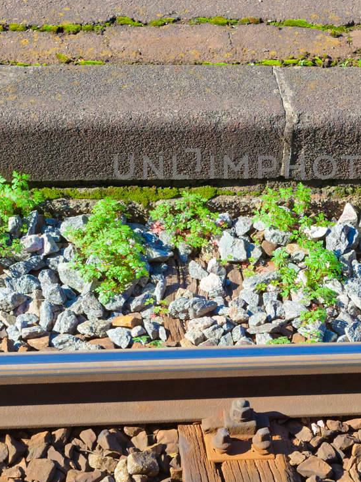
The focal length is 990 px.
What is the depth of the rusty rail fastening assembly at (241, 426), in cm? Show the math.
Edge pixels: (202, 430), (271, 430)
Actual span ≈ 20.4 cm
Span in the image = 271 - 202 = 69 px
Depth = focal length * actual span / span in the image = 990 * 20.4 / 69 = 292.7 cm
